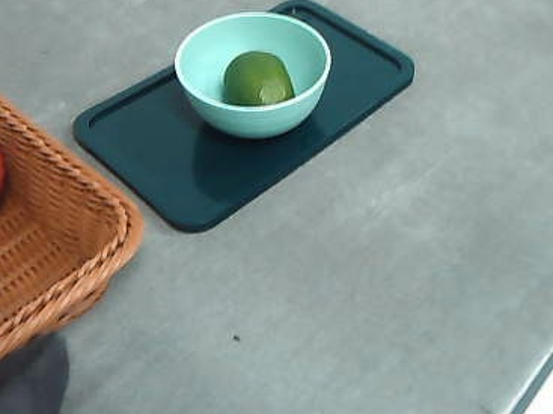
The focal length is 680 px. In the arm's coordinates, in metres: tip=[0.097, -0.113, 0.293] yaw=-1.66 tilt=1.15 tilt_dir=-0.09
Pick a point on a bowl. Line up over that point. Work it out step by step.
Bowl: pixel (262, 122)
Where the gripper would land: below the picture
Error right in the picture: about -0.049 m
Error up in the picture: about 0.334 m
Picture right, in the arm's axes = (cos(yaw), sin(yaw)) = (cos(-1.66), sin(-1.66)) = (-0.089, -0.996)
Picture up, in the arm's axes = (-sin(yaw), cos(yaw)) = (0.996, -0.089)
Move = error right * picture right + error up * picture up = -0.049 * (-0.089, -0.996) + 0.334 * (0.996, -0.089) = (0.337, 0.019) m
New position = tip + move = (0.097, -0.113) + (0.337, 0.019) = (0.434, -0.094) m
Distance to move = sqrt(0.337^2 + 0.019^2) = 0.338 m
Lined up already (within 0.02 m)? 0.338 >= 0.02, so no
